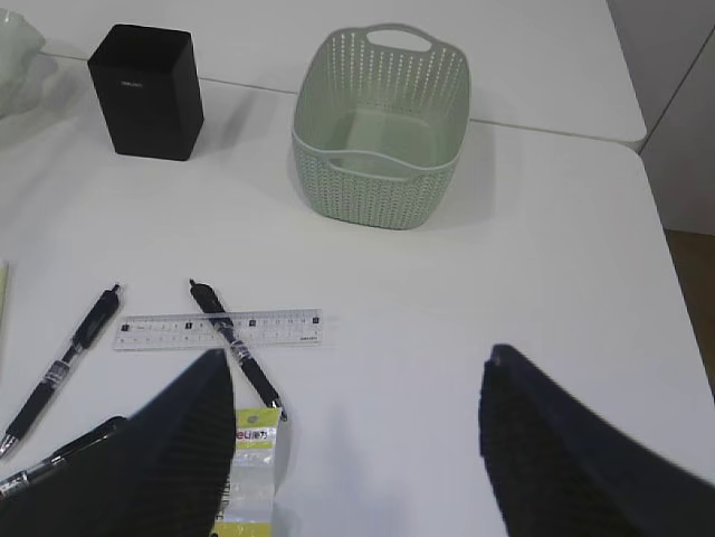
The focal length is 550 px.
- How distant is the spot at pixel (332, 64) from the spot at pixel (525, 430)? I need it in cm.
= 53.3
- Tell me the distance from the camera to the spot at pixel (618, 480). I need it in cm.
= 7.1
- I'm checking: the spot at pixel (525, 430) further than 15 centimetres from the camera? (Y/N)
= N
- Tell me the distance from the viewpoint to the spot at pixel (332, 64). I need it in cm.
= 57.6
